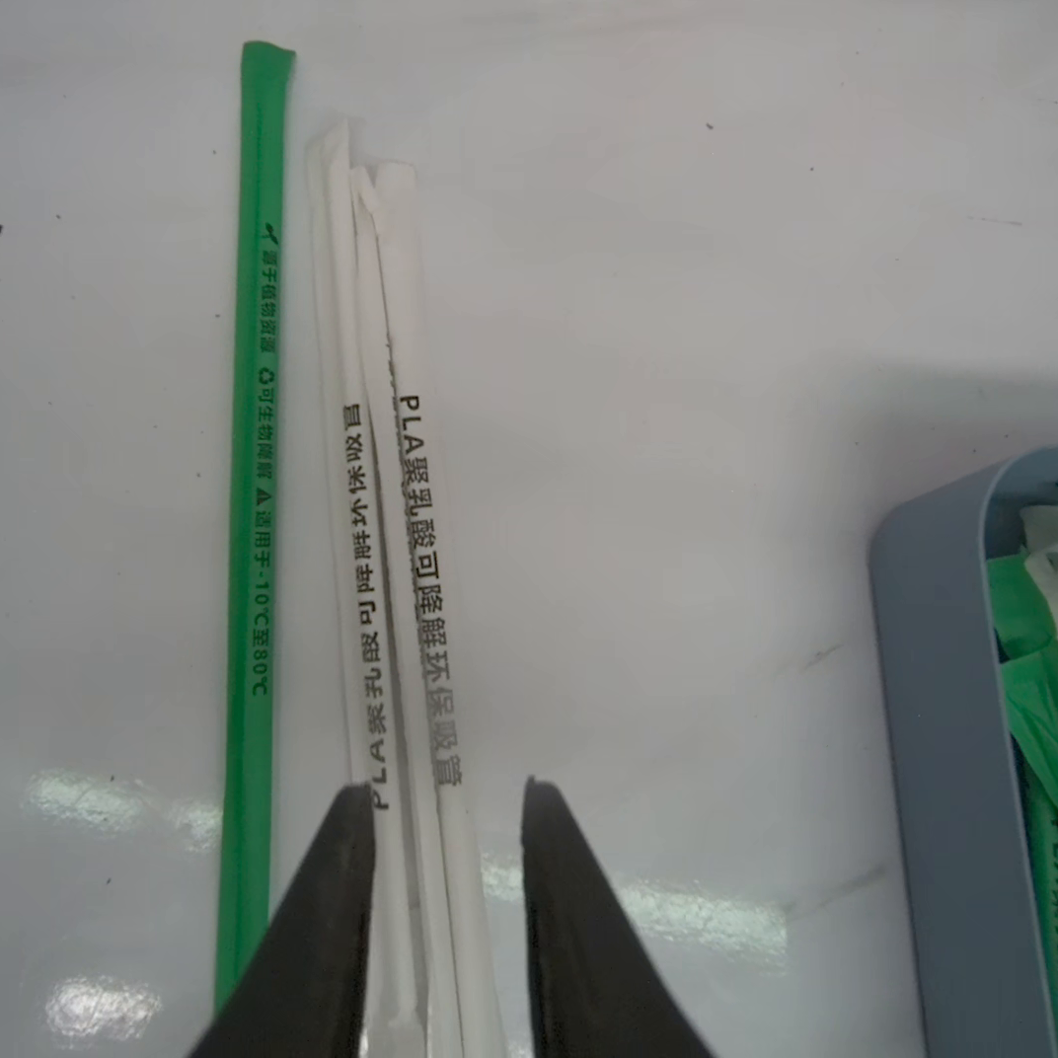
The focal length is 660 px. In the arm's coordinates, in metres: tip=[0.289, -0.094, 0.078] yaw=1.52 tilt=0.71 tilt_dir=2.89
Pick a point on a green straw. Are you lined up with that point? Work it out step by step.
Green straw: pixel (257, 490)
Where the gripper would land if lowered straight down: (409, 745)
Gap right in the image ≈ -0.039 m
Gap up in the image ≈ 0.058 m
Image right, in the arm's axes = (cos(yaw), sin(yaw)) = (cos(1.52), sin(1.52)) = (0.051, 0.999)
Image up, in the arm's axes = (-sin(yaw), cos(yaw)) = (-0.999, 0.051)
Move = gap right × image right + gap up × image up = -0.039 × (0.051, 0.999) + 0.058 × (-0.999, 0.051) = (-0.060, -0.036) m
New position = tip + move = (0.289, -0.094) + (-0.060, -0.036) = (0.229, -0.130) m
Length of the move = √((-0.060)² + (-0.036)²) = 0.070 m
Lined up (within 0.02 m)? 0.070 ≥ 0.02, so no
